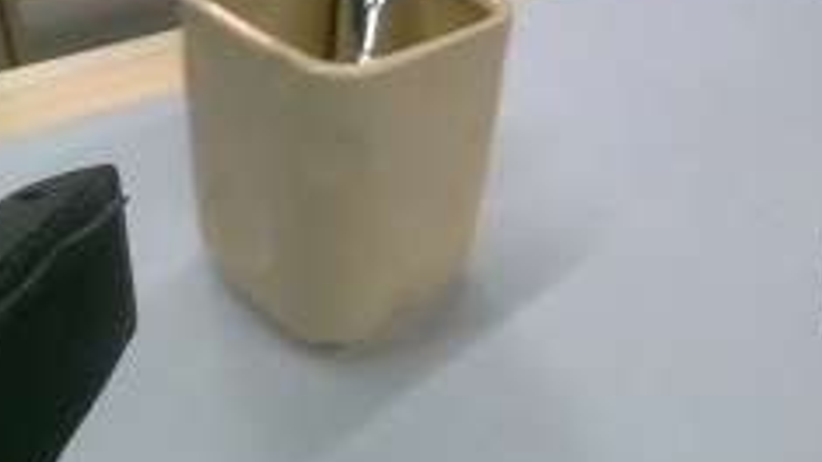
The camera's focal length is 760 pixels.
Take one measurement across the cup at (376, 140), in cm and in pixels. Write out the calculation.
True size: about 9.4 cm
Opposite edges: (194, 140), (491, 140)
Size in the image = 491 - 194 = 297 px
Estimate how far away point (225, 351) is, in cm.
24.9
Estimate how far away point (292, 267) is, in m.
0.230
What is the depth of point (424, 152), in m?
0.222
